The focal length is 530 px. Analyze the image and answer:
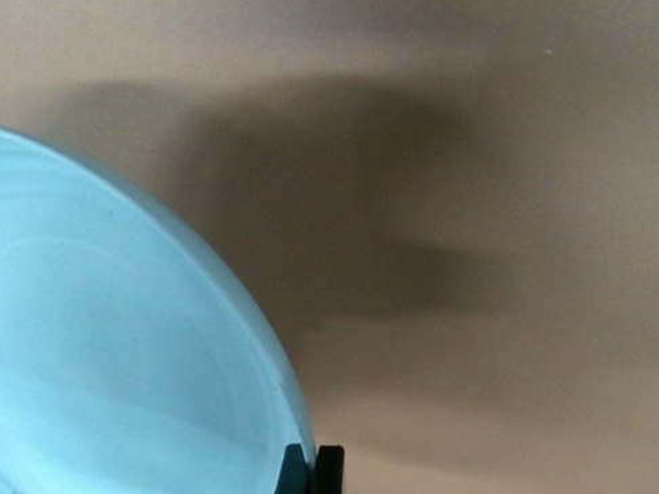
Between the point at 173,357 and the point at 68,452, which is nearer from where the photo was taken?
the point at 173,357

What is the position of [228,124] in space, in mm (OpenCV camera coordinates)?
(-42, -50, 222)

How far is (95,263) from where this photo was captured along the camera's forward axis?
0.175 metres

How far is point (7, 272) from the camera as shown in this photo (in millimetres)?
188

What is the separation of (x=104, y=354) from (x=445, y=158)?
0.144m

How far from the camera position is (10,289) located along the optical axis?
191mm

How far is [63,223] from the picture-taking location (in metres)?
0.172

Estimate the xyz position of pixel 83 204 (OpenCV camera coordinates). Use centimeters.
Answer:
(-7.5, -1.3, 16.6)

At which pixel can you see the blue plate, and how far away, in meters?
(75, 359), 0.198 meters

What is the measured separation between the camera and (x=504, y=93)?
7.00 inches

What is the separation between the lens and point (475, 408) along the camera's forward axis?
249 mm

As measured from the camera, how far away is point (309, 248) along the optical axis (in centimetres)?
23.8

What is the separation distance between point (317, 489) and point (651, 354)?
0.154m

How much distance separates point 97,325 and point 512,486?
0.220m

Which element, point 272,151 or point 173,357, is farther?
point 272,151

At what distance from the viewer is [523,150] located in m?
0.184

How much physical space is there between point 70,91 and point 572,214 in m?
0.218

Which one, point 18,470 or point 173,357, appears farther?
point 18,470
